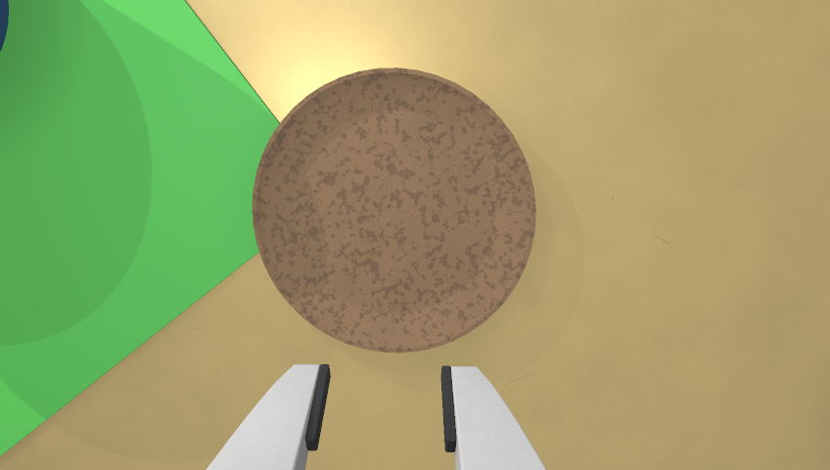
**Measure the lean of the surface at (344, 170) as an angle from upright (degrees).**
90

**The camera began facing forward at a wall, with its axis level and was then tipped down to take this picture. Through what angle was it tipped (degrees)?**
79

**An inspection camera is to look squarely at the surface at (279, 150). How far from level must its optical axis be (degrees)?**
61

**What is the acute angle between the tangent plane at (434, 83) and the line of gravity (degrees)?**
55

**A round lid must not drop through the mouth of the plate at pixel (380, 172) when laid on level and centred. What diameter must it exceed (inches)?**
6

